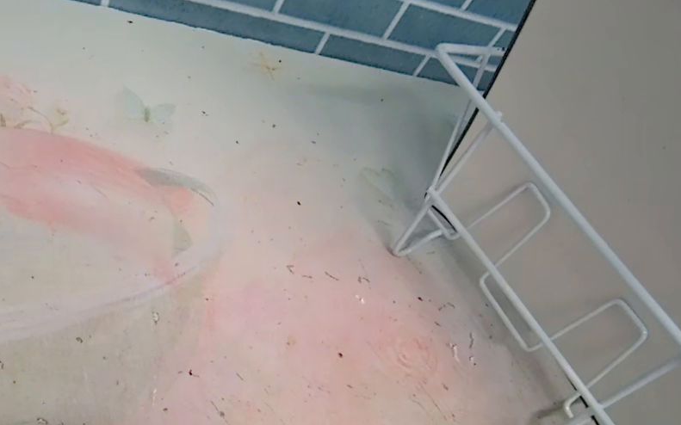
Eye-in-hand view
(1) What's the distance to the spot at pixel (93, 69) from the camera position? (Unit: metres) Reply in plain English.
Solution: The camera sees the spot at pixel (93, 69) at a depth of 0.415 metres.
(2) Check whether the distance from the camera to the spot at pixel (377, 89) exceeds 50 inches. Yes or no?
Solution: No.
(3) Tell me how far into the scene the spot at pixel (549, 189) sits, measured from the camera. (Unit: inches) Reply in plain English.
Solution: In this image, the depth of the spot at pixel (549, 189) is roughly 14.3 inches.
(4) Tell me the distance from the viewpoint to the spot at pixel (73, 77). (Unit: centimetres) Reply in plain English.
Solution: The distance between the lens and the spot at pixel (73, 77) is 39.8 centimetres.
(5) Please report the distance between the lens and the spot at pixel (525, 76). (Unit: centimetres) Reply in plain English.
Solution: From the lens, the spot at pixel (525, 76) is about 40.3 centimetres away.
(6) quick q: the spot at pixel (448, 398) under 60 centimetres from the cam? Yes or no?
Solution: Yes.
